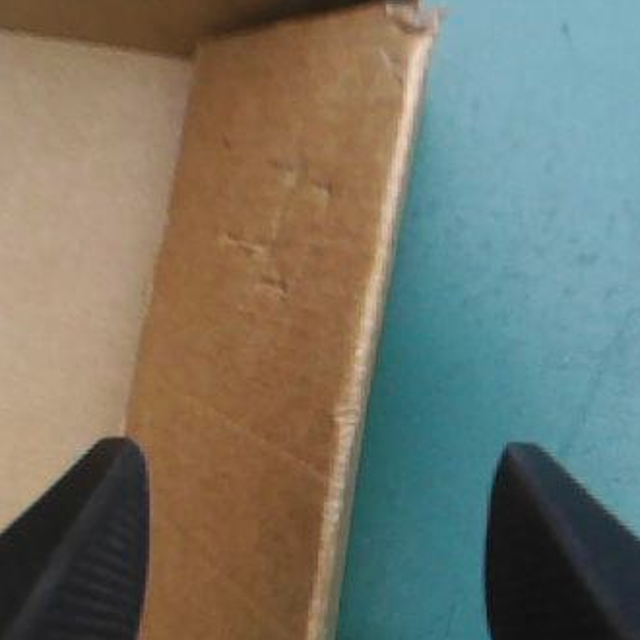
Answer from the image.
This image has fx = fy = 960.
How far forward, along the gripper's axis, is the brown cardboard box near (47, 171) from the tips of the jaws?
17.4 cm.
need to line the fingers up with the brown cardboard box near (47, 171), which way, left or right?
Left.
